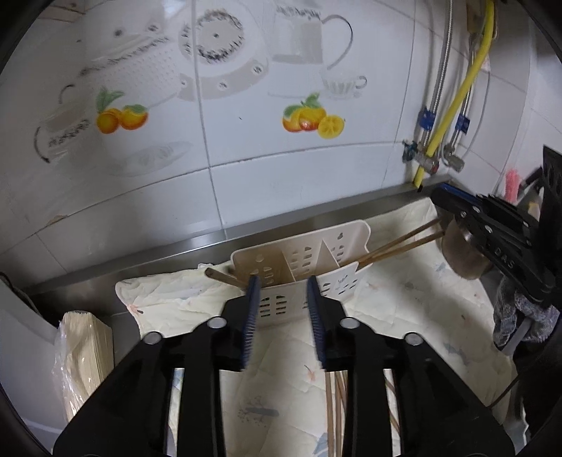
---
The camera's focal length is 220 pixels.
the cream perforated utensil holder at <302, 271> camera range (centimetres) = 34
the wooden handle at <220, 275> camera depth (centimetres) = 16
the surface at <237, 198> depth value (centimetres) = 31
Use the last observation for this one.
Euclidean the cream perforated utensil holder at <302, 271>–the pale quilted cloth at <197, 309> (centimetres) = 19
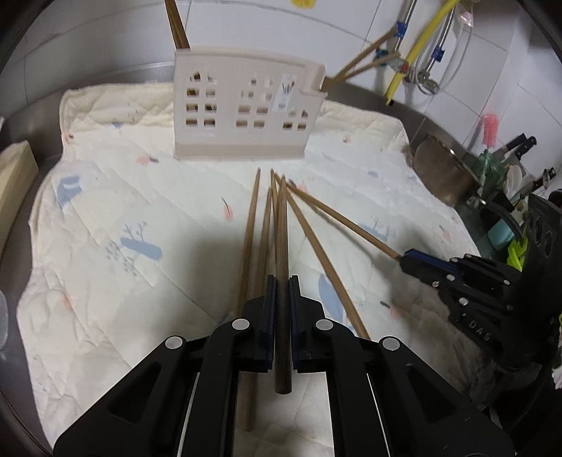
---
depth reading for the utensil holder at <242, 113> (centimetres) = 23
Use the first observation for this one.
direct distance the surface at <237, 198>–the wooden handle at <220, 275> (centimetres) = 17
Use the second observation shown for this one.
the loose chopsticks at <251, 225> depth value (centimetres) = 21
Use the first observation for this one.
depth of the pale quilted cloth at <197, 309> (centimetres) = 33
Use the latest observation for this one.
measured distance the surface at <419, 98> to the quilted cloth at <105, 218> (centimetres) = 73
